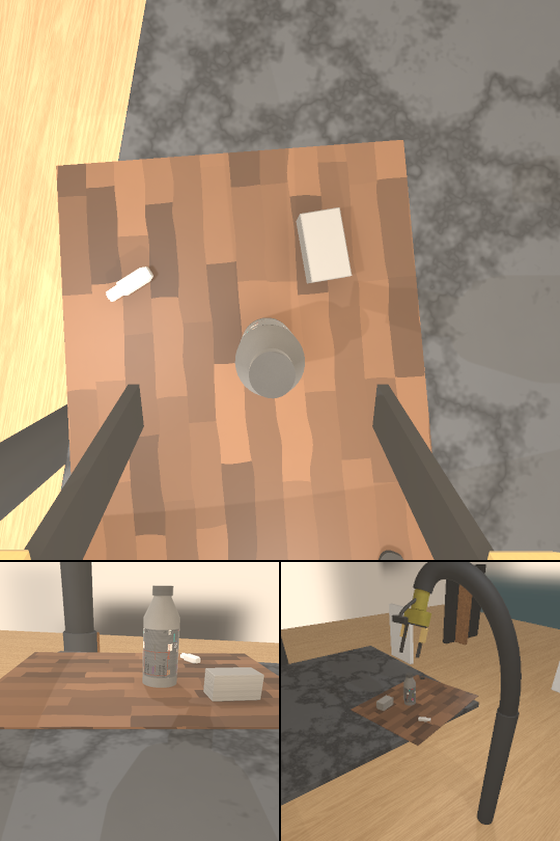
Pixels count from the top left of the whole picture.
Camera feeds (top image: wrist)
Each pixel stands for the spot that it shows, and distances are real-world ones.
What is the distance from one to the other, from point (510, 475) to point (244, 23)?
0.564 m

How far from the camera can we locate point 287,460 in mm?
361

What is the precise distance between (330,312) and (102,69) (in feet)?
3.845

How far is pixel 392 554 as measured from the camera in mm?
360

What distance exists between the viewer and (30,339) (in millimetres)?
1015

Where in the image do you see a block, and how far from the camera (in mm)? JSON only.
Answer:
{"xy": [323, 244], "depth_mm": 336}

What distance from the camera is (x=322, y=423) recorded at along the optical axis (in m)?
0.365

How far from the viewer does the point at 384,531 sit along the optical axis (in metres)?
0.364

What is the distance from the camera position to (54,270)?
1.028m

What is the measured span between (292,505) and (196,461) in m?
0.110

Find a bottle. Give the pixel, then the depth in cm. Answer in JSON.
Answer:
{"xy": [270, 363], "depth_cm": 22.1}

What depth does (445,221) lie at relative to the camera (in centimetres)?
38.4

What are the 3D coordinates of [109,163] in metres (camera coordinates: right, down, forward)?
(-0.186, -0.126, 0.362)

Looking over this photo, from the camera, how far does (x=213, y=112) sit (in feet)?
1.226

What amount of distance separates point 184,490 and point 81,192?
336mm

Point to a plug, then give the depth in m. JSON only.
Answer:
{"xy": [130, 283], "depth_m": 0.345}

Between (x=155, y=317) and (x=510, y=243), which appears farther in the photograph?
(x=510, y=243)

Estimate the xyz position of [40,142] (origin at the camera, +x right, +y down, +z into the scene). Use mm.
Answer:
(-766, -438, 1041)
